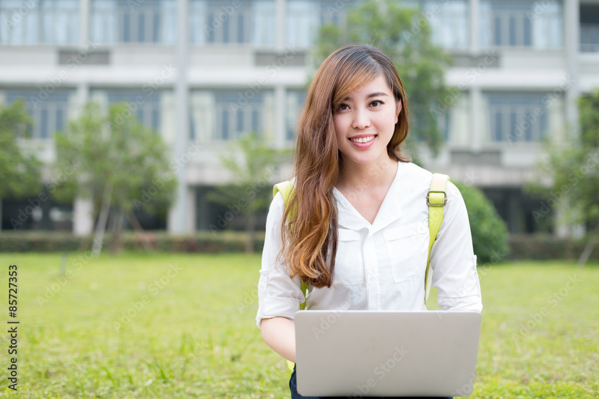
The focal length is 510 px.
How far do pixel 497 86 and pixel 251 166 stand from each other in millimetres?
9808

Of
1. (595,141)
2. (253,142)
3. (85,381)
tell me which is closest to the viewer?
(85,381)

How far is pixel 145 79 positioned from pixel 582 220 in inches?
557

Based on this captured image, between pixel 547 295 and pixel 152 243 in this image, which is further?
pixel 152 243

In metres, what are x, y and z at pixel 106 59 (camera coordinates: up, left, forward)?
(5.00, 6.87, 18.25)

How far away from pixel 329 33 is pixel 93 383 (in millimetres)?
11476

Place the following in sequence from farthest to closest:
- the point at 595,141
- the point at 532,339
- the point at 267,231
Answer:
1. the point at 595,141
2. the point at 532,339
3. the point at 267,231

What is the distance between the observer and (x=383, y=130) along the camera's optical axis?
5.72 ft

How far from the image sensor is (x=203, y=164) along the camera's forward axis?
58.0ft

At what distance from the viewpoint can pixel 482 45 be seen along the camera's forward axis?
1870 cm

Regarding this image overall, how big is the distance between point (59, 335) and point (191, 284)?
4025 millimetres

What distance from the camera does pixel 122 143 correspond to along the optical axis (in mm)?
12867

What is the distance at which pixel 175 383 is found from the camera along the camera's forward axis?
3.28 meters

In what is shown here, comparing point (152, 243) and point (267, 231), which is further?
point (152, 243)

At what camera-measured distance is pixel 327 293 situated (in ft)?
5.79

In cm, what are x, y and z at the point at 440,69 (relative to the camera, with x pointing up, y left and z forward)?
(329, -357, 1295)

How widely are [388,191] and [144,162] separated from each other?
12.1m

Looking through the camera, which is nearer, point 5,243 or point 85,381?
point 85,381

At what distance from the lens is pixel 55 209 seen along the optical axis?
64.0 ft

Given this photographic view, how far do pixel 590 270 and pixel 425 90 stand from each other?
564 centimetres

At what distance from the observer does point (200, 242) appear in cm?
1528

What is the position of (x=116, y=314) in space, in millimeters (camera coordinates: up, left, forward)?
(-1322, 2107, 5906)

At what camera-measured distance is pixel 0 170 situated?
40.2 ft
